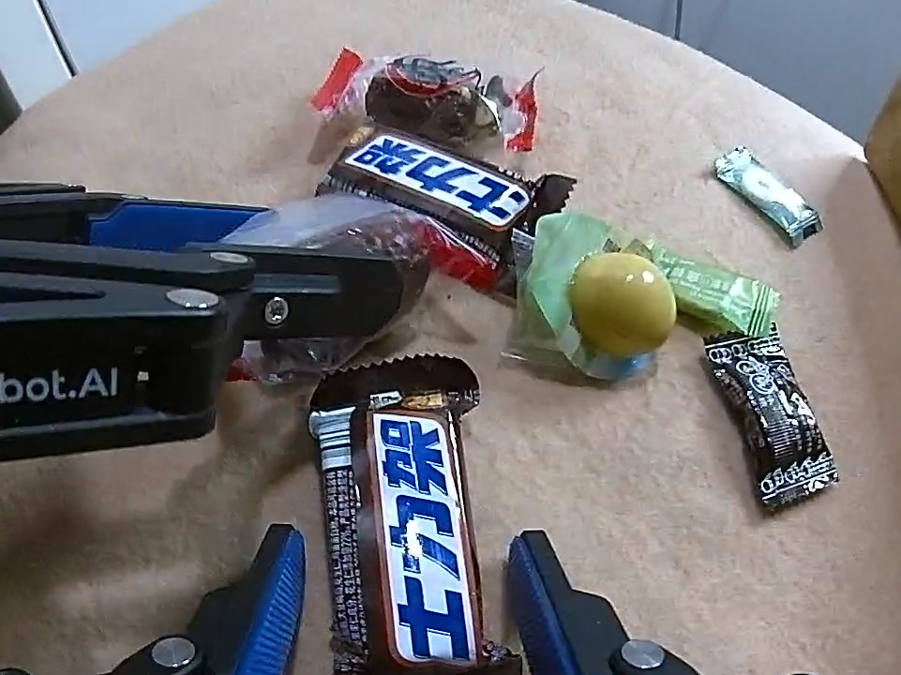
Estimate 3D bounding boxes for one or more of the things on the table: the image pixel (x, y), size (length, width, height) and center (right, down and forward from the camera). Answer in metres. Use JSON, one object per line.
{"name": "green wrapped candy", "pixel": [563, 240], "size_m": [0.036, 0.035, 0.027], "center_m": [0.035, -0.010, 0.149]}

